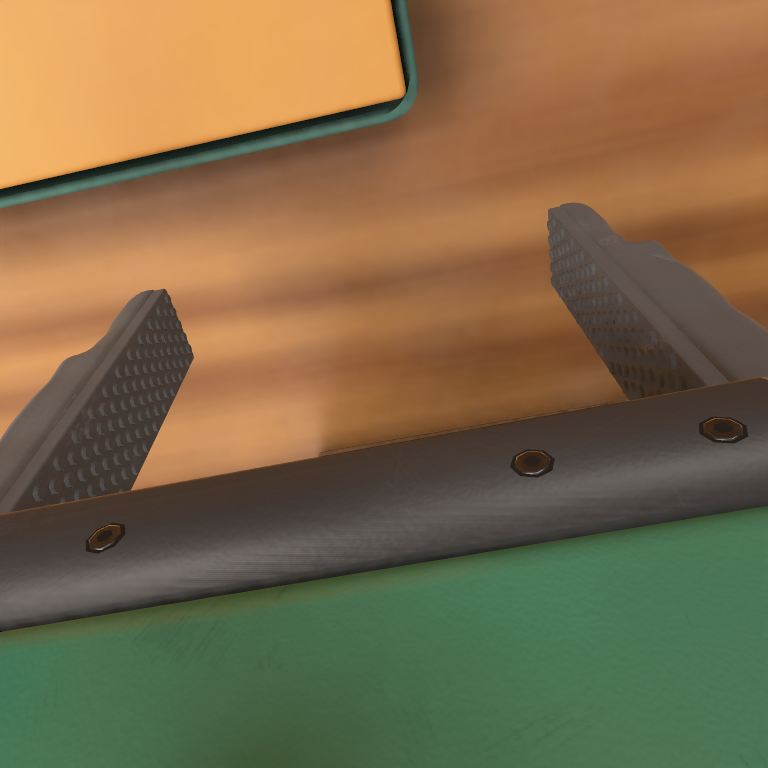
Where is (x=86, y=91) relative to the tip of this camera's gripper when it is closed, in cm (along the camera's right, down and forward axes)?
(-7.3, -4.9, -1.7)

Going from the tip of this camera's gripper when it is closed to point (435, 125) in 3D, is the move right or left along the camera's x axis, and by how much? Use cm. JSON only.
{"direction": "right", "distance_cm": 2.4}

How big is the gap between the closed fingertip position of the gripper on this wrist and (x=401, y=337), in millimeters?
70

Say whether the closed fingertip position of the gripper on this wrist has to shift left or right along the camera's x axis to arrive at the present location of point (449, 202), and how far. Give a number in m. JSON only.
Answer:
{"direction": "right", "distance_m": 0.030}

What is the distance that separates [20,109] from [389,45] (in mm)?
101

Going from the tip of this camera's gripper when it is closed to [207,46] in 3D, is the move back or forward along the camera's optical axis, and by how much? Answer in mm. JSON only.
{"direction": "back", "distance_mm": 23}

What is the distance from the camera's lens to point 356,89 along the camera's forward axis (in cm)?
16.6

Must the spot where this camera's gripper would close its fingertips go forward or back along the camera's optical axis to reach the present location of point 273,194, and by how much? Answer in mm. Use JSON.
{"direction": "forward", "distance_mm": 37}

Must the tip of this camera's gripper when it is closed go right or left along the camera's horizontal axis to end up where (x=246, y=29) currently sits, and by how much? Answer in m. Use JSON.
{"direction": "left", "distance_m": 0.028}

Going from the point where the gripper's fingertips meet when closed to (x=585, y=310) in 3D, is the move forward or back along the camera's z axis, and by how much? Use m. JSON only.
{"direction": "back", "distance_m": 0.031}

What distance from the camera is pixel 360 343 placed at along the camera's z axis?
25.3 centimetres

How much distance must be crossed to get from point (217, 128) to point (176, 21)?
0.087ft

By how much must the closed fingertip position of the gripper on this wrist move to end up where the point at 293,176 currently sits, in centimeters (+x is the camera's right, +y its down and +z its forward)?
(-2.5, -4.4, 3.4)

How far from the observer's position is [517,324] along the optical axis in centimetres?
24.9

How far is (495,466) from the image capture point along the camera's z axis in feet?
0.230

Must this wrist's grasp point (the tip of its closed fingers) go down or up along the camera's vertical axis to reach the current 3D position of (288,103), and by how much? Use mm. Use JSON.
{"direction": "up", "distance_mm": 47}

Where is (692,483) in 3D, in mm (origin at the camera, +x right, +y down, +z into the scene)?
(31, 10, 62)

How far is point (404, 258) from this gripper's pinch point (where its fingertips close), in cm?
5.6

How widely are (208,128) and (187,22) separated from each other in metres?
0.025

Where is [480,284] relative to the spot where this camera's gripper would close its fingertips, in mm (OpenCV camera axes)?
(44, -10, 56)
